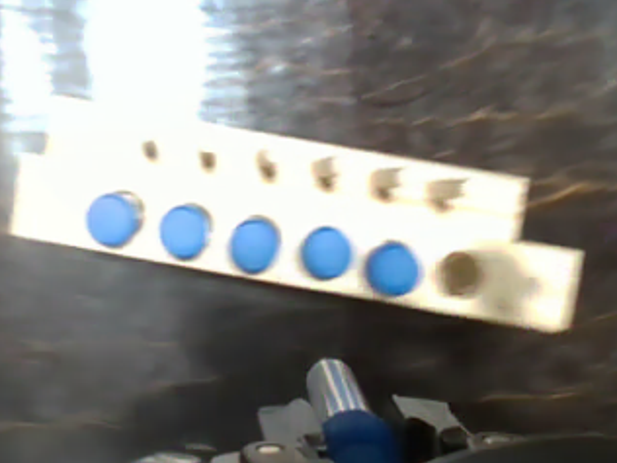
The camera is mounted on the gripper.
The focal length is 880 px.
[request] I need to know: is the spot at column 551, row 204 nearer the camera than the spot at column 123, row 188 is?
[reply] no
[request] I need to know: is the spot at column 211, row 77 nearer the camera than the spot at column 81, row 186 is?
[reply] no
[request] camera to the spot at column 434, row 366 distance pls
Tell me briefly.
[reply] 18.6 inches, roughly.
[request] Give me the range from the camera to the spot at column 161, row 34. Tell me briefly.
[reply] Around 17.3 inches.
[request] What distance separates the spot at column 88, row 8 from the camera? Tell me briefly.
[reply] Maybe 17.0 inches.
